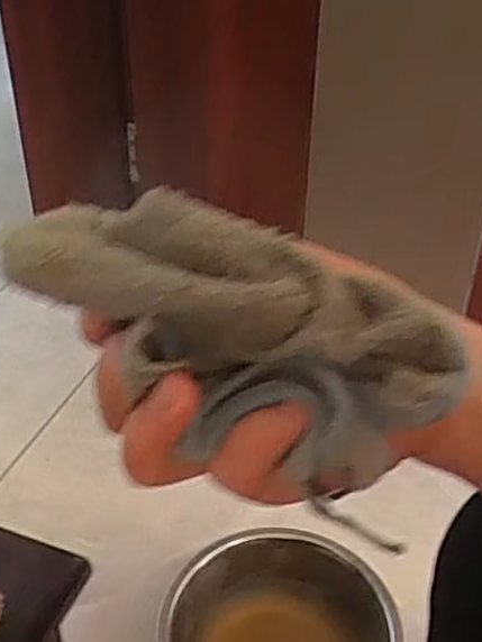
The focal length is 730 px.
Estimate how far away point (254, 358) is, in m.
0.190
